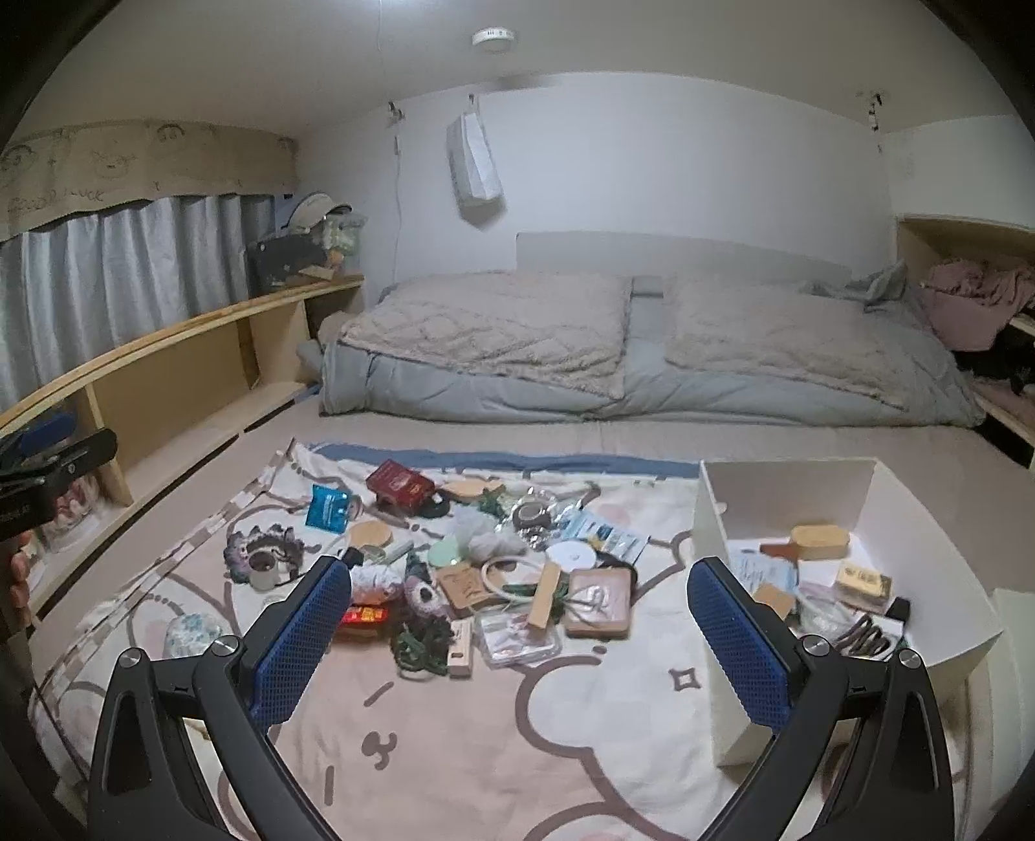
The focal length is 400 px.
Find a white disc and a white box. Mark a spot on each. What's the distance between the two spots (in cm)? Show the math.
White disc: at (572, 555), depth ~ 42.1 cm
White box: at (783, 492), depth ~ 38.9 cm
Offset in the image plane ~ 25.6 cm
Depth offset = 42.1 - 38.9 = 3.2 cm
Distance = sqrt(offset in the image plane**2 + depth offset**2) = sqrt(25.6**2 + 3.2**2) = 25.8 cm
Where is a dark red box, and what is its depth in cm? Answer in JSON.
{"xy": [400, 484], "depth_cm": 52.2}
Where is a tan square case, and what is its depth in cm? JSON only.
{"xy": [598, 603], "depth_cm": 35.0}
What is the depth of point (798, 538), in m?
0.375
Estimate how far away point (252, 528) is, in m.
0.451
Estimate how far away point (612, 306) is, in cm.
90.1
